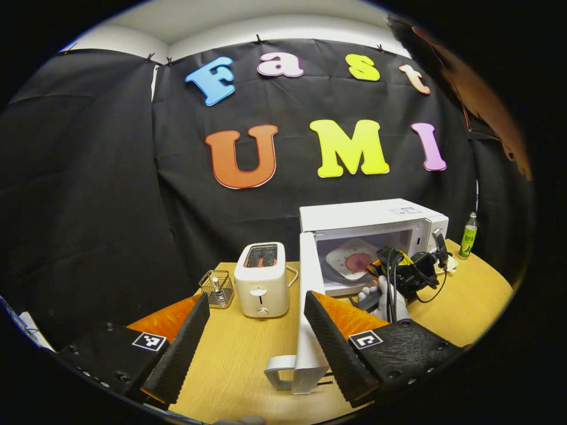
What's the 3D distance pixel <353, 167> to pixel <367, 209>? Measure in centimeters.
They're about 31.2 centimetres apart.

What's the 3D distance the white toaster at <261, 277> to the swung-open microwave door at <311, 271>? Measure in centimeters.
They're about 17.1 centimetres apart.

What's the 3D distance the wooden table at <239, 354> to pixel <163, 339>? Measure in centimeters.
They're about 36.1 centimetres apart.

